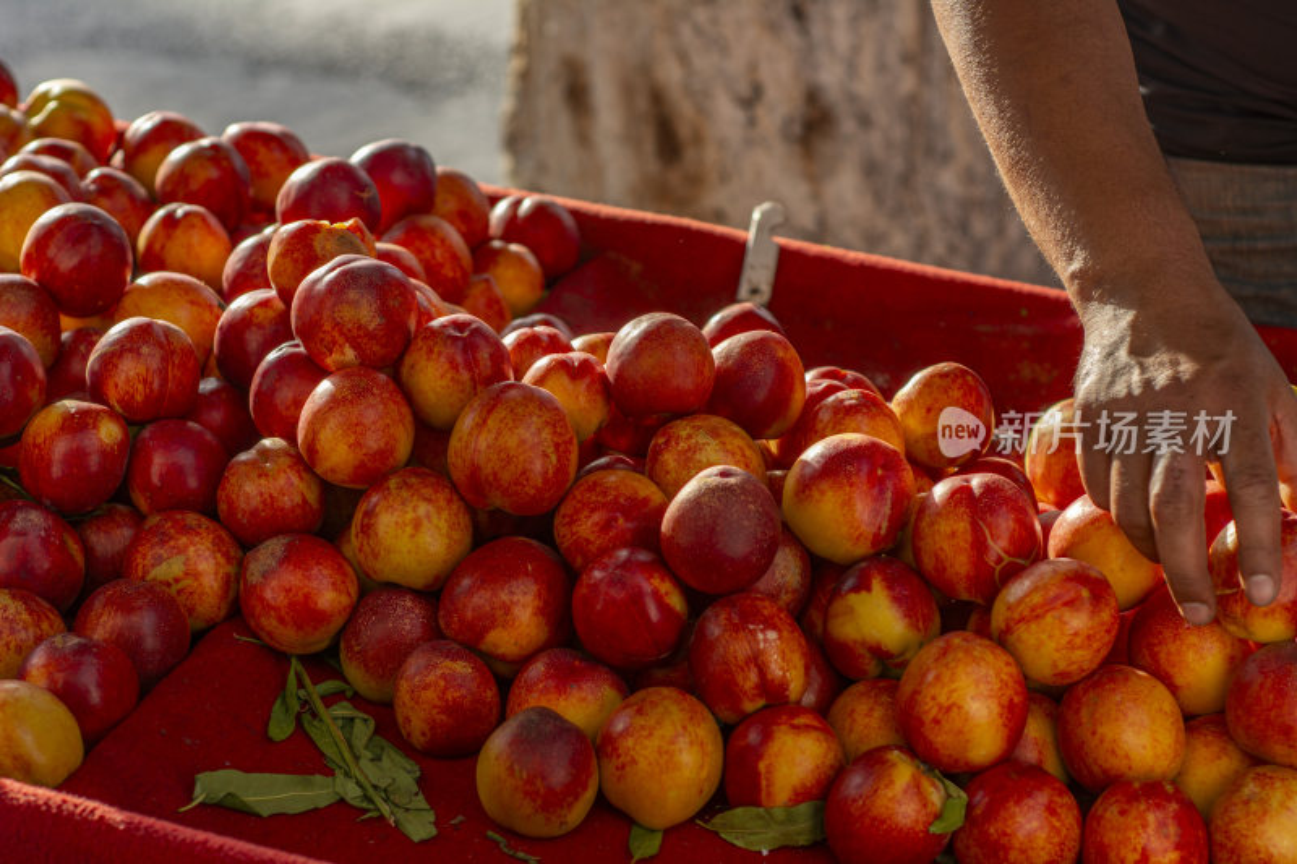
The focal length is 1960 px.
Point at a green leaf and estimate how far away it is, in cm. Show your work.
Location: (263, 791)
Edge pixels: (193, 790), (338, 796)
Size in pixels = √((338 − 193)² + (796 − 790)²) = 145 px
Physical size ≈ 6.8 cm
Depth = focal length × physical size ÷ size in pixels = 1960 × 6.8 ÷ 145 = 91.9 cm
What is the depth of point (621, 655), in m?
0.961
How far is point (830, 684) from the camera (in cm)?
99.2
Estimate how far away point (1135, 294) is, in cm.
94.1
